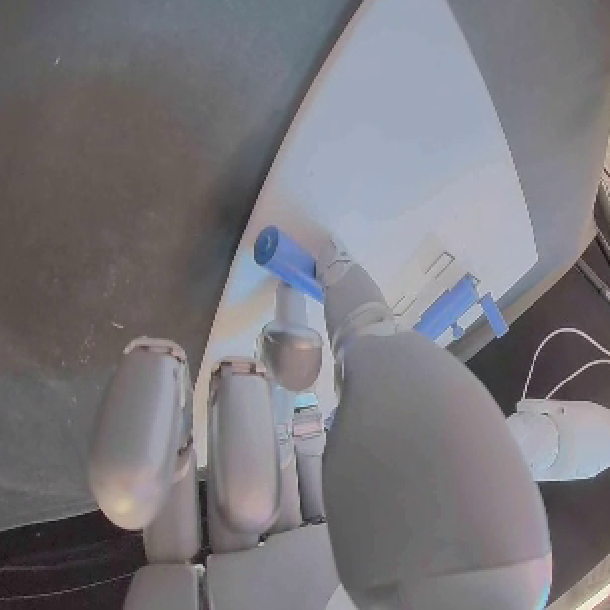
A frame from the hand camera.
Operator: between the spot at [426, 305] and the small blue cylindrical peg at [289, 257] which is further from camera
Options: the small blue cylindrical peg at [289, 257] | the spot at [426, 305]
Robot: the spot at [426, 305]
